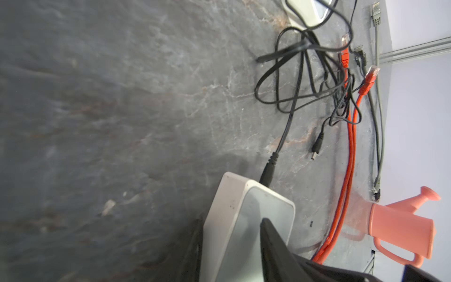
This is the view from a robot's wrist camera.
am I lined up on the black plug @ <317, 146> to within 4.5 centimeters No
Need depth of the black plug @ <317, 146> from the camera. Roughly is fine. 19 centimeters
